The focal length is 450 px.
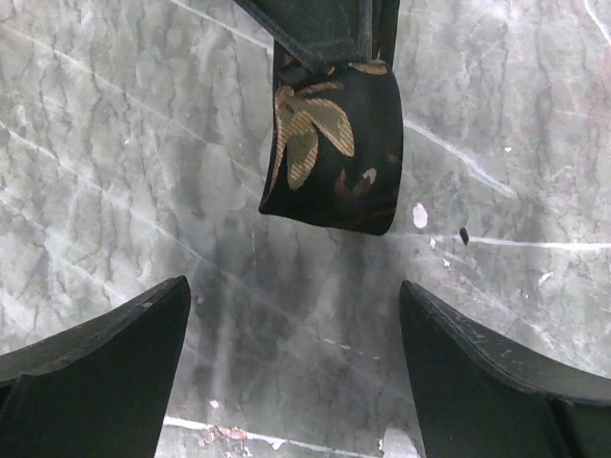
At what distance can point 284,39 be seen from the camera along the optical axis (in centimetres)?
13.2

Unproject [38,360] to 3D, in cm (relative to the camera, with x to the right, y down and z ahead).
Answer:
(-4.8, 2.4, 8.0)

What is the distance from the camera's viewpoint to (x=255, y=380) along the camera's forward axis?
0.15 m

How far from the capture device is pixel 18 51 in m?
0.17

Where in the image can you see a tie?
[335, 142]

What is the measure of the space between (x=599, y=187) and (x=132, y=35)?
175mm

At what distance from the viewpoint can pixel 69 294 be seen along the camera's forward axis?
0.16 meters

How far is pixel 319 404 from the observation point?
0.501ft

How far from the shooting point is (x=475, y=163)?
15.5 centimetres

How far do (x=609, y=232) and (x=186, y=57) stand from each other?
16.1cm

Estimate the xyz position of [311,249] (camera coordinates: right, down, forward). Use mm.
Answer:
(2, 7, 157)

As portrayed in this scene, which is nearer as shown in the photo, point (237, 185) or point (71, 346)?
point (71, 346)

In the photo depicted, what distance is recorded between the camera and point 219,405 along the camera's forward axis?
6.12 inches

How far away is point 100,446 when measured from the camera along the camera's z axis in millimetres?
89

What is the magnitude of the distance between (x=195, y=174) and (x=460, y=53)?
0.10 m

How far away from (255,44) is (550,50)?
10.4 centimetres

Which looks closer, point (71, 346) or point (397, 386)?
point (71, 346)
